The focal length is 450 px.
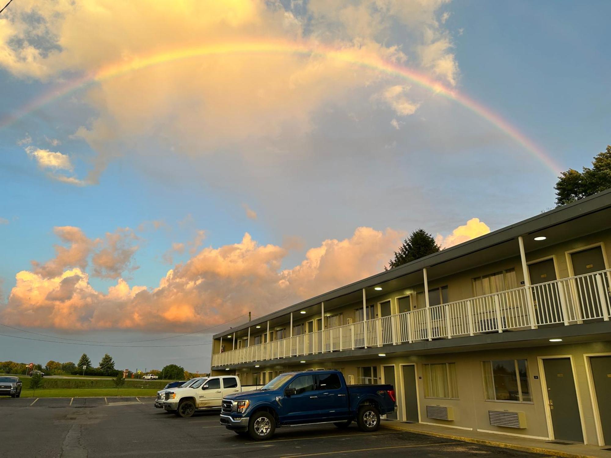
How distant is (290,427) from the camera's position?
635 inches

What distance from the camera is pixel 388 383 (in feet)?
61.4

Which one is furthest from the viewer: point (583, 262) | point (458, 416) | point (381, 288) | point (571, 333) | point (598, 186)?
point (598, 186)

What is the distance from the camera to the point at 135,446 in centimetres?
1162

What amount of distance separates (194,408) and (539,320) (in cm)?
1531

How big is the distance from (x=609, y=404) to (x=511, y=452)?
2.84m

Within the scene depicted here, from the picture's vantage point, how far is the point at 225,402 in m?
13.6

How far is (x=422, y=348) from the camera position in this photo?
49.4 ft

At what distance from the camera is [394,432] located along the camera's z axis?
14.5 meters

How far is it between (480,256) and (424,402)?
6.47m

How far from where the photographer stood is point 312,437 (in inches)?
533

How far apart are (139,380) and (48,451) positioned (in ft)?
227

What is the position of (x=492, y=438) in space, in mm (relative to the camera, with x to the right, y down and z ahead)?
(5333, 5989, 12820)

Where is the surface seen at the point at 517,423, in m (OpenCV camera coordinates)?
(6.31, 5.80, 13.34)

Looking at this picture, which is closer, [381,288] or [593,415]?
[593,415]

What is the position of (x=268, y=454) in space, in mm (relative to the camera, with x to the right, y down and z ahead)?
(-859, 5228, 10375)

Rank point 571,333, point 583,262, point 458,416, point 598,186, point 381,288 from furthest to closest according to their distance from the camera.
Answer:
point 598,186, point 381,288, point 458,416, point 583,262, point 571,333

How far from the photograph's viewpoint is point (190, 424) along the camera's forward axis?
17312 mm

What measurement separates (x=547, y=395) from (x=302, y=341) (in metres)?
14.8

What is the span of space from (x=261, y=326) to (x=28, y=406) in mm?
15825

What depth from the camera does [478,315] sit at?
1546cm

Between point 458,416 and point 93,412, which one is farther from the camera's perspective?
point 93,412

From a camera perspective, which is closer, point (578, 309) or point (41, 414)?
point (578, 309)
